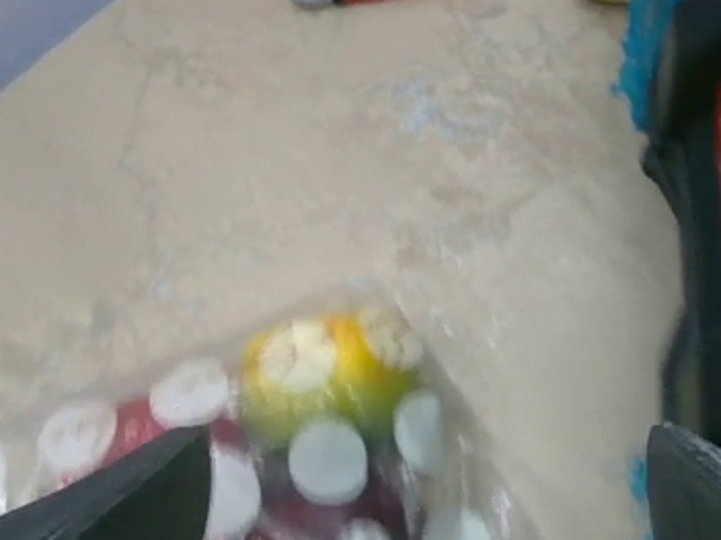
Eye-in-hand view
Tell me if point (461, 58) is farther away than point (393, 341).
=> Yes.
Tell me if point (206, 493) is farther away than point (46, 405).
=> No.
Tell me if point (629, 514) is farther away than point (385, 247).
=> No.
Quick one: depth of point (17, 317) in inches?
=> 18.9 inches.
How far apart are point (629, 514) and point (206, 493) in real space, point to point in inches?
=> 10.2 inches.
